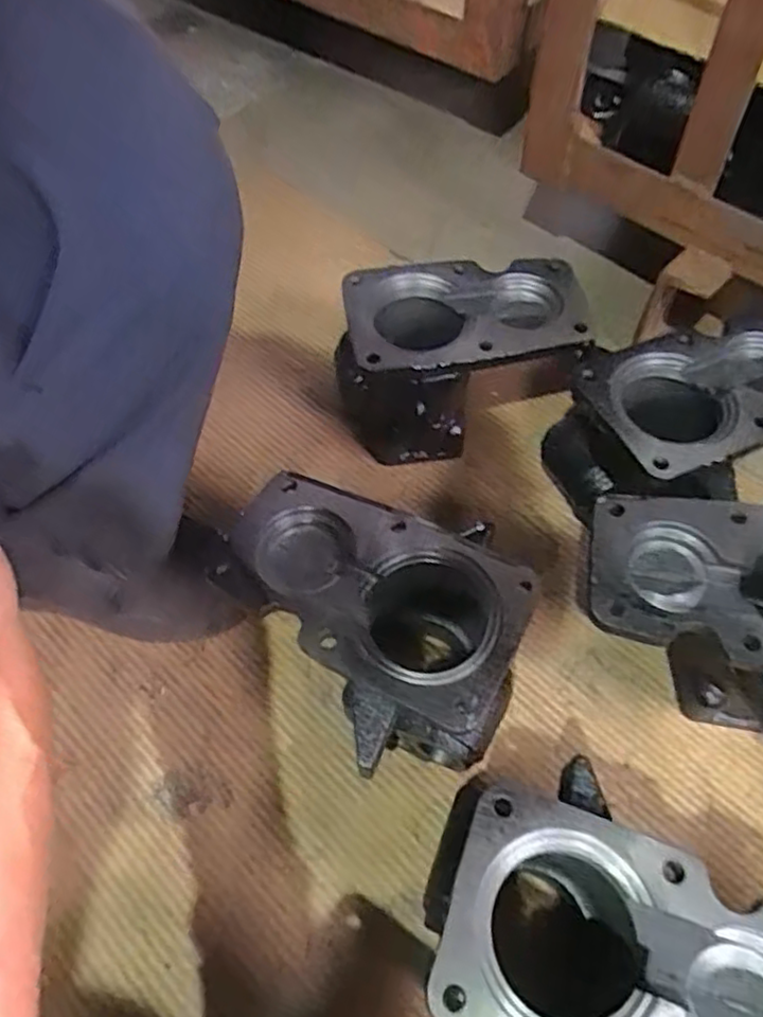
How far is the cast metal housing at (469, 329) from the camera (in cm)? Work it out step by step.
Edges: (339, 341), (592, 341)
True span ~ 21.5 cm
Apparent span = 592 - 339 = 253 px
Focal length ~ 700 px
Depth = focal length * true span / apparent span = 700 * 21.5 / 253 = 59.5 cm
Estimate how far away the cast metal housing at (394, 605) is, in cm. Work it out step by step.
Edges: (213, 576), (515, 658)
True span ~ 21.0 cm
Apparent span = sqrt((515 - 213)**2 + (658 - 576)**2) = 313 px
Depth = focal length * true span / apparent span = 700 * 21.0 / 313 = 47.0 cm
